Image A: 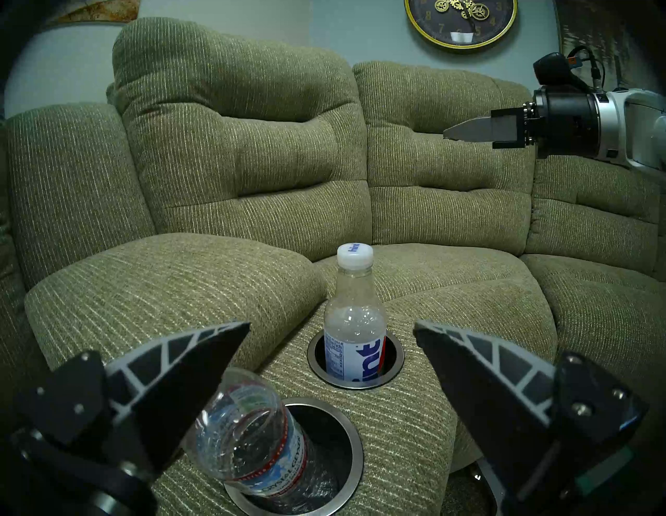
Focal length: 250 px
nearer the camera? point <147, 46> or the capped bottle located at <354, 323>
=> The capped bottle located at <354, 323>
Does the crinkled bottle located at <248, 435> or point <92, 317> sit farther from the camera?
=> Point <92, 317>
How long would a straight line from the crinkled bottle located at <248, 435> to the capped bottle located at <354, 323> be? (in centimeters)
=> Around 14.3 cm
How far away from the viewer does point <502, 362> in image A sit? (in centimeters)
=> Around 6.7 cm
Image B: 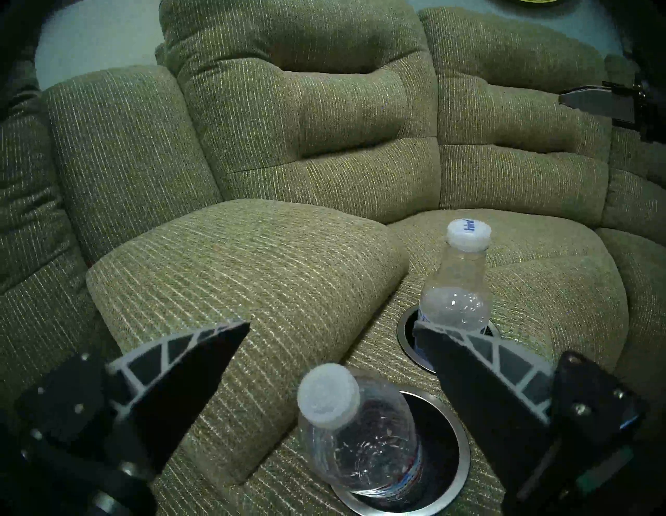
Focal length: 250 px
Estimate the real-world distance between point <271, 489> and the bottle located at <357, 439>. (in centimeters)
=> Around 10.7 cm
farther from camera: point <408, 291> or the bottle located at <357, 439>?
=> Point <408, 291>
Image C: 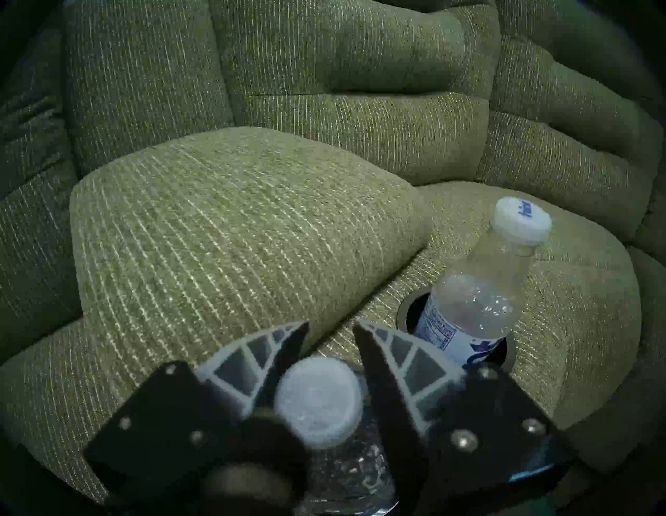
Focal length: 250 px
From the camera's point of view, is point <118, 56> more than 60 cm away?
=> No
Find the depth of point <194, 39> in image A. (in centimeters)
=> Around 46.4 cm
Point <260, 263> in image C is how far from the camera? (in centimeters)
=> Around 15.6 cm
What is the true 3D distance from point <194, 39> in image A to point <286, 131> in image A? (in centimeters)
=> Around 30.8 cm
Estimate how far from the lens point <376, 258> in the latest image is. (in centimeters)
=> Around 20.9 cm
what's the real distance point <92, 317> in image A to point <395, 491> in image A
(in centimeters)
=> Around 27.9 cm
